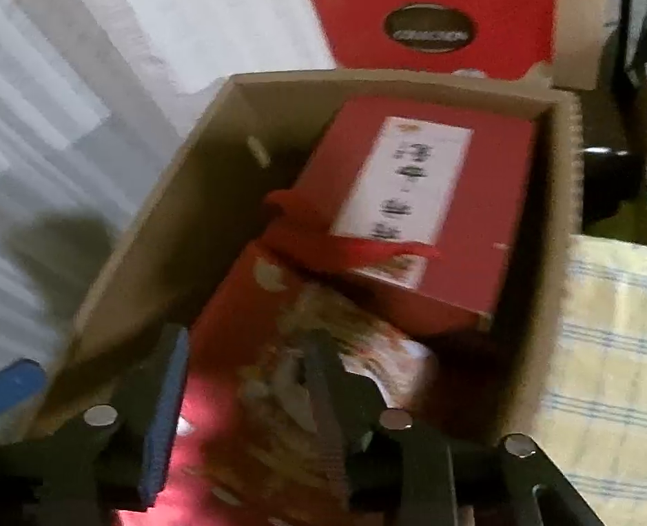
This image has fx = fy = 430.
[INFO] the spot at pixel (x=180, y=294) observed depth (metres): 0.28
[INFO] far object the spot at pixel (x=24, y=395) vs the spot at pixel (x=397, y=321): spot at pixel (x=397, y=321)
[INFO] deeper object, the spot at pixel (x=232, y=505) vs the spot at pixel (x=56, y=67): spot at pixel (x=56, y=67)
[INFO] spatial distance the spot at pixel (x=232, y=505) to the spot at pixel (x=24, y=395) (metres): 0.11
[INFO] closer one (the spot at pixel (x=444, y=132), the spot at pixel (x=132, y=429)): spot at pixel (x=132, y=429)
